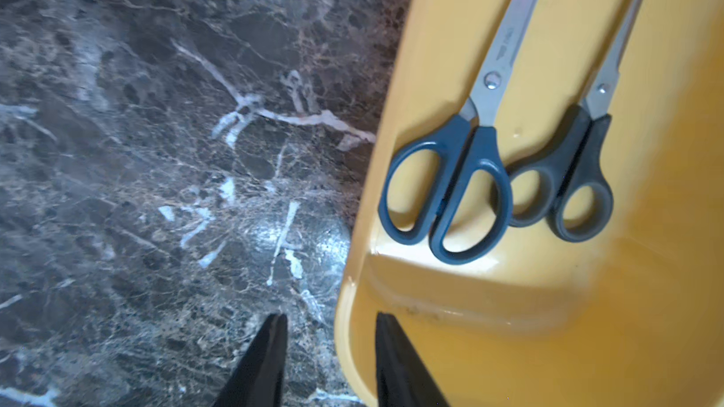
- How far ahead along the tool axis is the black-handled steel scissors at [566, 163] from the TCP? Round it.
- 8 cm ahead.
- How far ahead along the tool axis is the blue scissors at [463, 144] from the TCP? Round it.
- 8 cm ahead.
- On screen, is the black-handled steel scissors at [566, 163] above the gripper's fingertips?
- Yes.
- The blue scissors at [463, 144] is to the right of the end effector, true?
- Yes
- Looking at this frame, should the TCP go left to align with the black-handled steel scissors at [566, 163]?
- No
